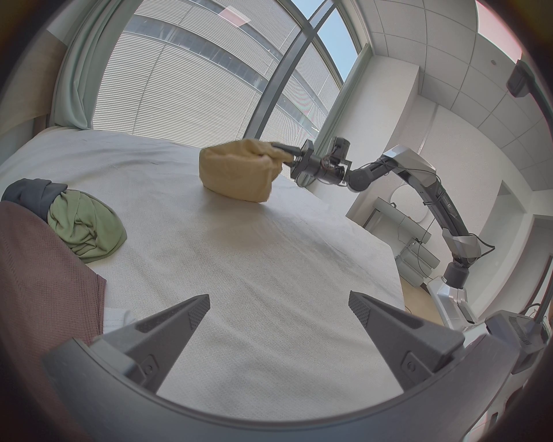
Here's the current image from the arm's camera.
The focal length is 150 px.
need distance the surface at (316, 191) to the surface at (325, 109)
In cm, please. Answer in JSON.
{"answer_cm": 116.9}

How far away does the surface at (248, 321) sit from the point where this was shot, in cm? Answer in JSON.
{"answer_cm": 16.3}

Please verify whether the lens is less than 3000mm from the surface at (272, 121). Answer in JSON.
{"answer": true}

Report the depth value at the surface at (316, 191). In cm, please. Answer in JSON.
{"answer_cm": 212.8}

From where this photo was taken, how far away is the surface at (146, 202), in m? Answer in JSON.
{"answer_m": 0.241}

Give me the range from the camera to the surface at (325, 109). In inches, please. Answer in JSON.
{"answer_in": 65.2}

